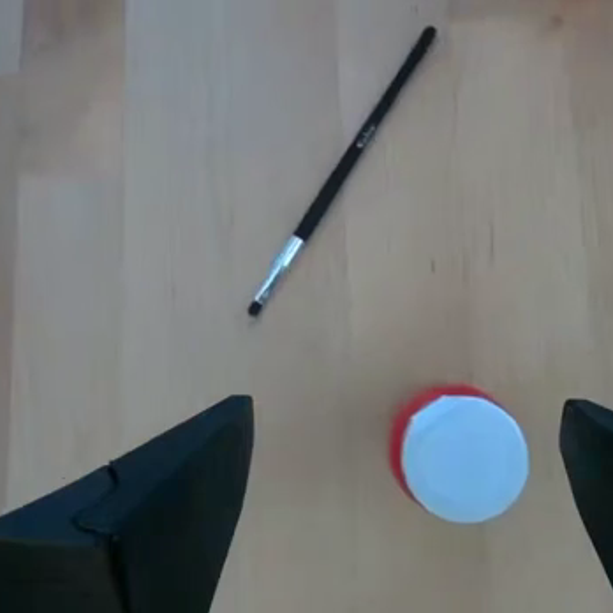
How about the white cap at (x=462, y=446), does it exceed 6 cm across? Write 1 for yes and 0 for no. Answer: 0
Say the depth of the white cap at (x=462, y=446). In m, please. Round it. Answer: Estimated at 0.12 m.
